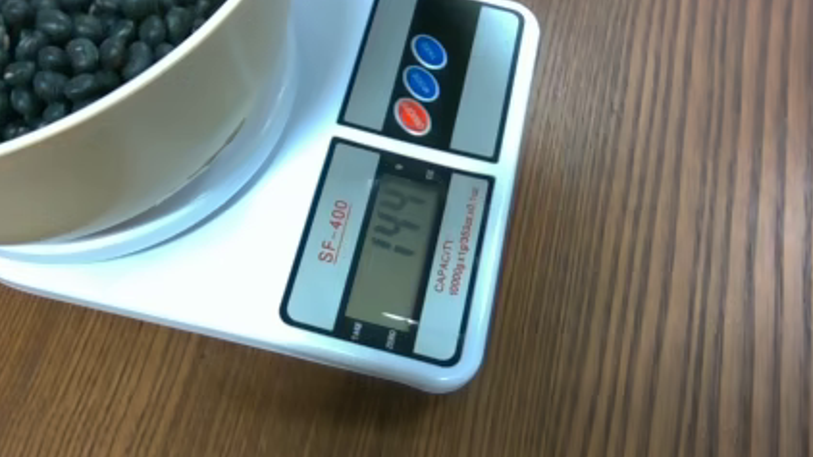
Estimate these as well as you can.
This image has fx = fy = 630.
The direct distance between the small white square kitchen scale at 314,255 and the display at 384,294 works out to 25 millimetres.
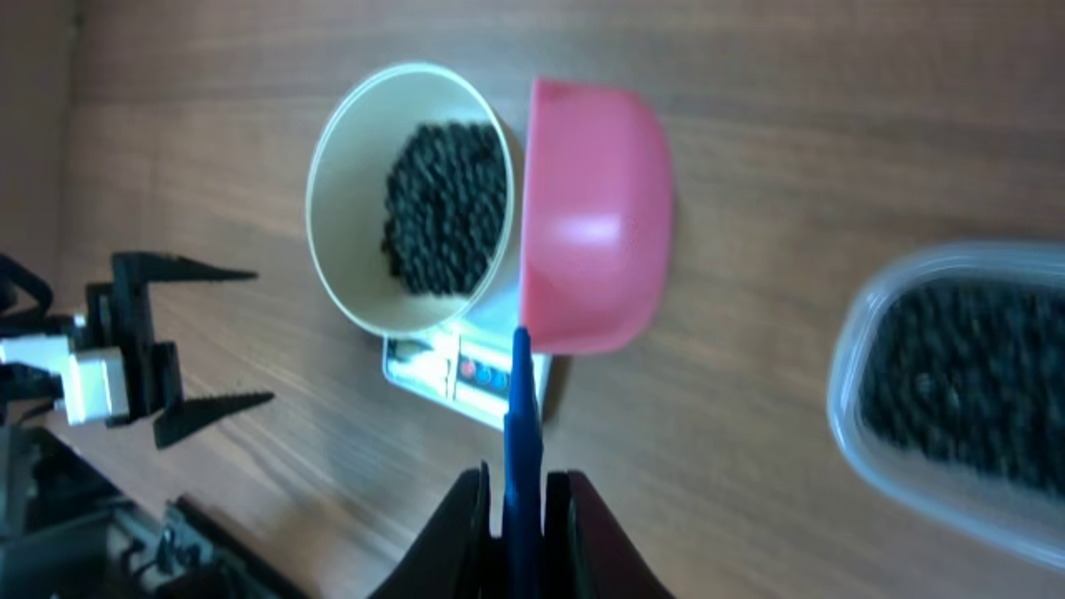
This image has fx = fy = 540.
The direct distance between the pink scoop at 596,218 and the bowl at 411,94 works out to 256 millimetres.
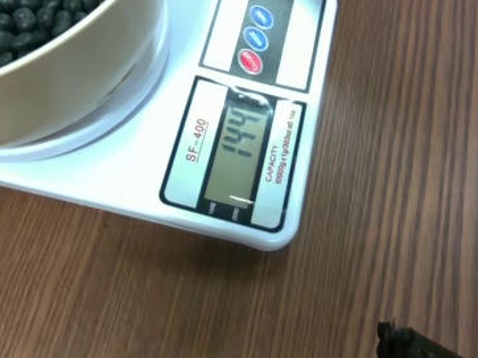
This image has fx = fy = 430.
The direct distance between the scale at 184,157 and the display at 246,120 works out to 35 millimetres.
